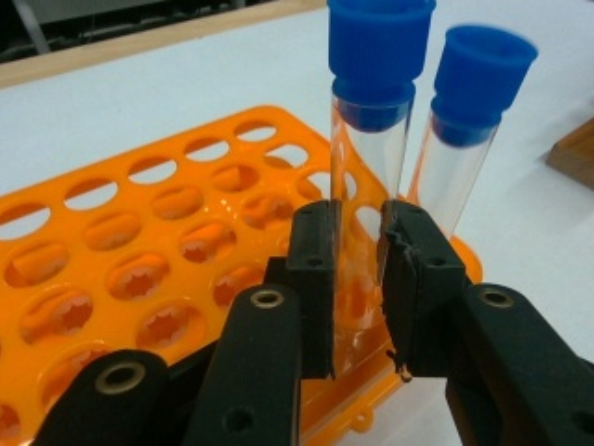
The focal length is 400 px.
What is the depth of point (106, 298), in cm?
11.2
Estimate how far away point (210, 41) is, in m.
0.349
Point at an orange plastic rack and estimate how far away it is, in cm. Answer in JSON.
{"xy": [99, 264], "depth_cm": 12.0}
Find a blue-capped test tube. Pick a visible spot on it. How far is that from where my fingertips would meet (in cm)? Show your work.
Where the fingertips would meet: at (356, 247), depth ≈ 11.2 cm
Blue-capped test tube: at (490, 56), depth ≈ 6.8 cm
Forward = object depth - fingertip depth = 6.8 - 11.2 = -4.4 cm
Right of the fingertips ≈ 1.9 cm
Down from the fingertips ≈ -3.5 cm
Distance = √(forward² + right² + down²) = √((-4.4)² + 1.9² + (-3.5)²) = 5.9 cm
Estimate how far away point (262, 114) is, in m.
0.178
